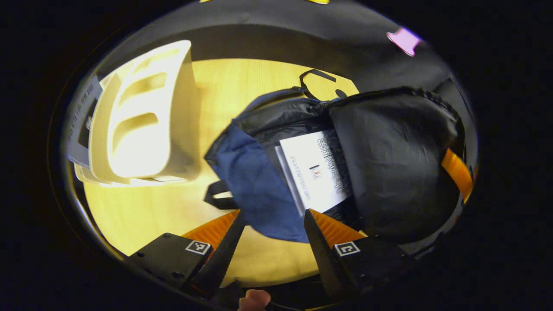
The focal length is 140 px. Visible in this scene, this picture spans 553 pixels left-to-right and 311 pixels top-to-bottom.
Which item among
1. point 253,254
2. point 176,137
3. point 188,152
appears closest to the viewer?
point 176,137

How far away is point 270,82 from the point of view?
13.16 inches

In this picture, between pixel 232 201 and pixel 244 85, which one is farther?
pixel 244 85

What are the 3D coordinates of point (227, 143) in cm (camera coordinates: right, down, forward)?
(-8.4, -2.7, 22.6)

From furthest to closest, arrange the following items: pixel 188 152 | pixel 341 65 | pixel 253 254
pixel 341 65
pixel 253 254
pixel 188 152

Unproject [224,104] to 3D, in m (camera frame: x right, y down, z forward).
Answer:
(-0.121, -0.141, 0.283)

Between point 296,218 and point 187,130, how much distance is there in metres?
0.260

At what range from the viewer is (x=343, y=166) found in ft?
0.835

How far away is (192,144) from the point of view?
0.208 m

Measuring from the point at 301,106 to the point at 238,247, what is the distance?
0.335 metres

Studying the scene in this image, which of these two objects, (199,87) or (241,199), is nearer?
(241,199)

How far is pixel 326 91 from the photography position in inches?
14.92

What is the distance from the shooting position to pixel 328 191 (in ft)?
0.783

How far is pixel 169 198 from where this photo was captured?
0.200m

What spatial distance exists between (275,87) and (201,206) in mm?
372

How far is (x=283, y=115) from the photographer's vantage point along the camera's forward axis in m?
0.234

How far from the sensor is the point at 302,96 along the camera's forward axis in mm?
319

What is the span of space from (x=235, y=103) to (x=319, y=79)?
31.7 centimetres

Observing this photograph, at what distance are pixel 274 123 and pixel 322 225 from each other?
196 millimetres

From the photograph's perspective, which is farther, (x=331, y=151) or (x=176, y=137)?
(x=331, y=151)

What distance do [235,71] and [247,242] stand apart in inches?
19.30

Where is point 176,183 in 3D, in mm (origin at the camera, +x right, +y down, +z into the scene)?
(-196, 58, 212)

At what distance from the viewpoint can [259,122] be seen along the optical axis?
0.750ft
